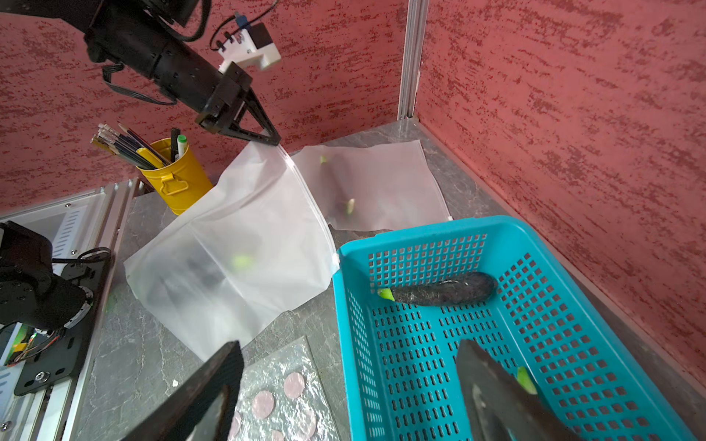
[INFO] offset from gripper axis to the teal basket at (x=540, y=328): 0.232 metres to the right, 0.160 metres down
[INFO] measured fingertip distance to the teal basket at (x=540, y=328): 0.320 metres
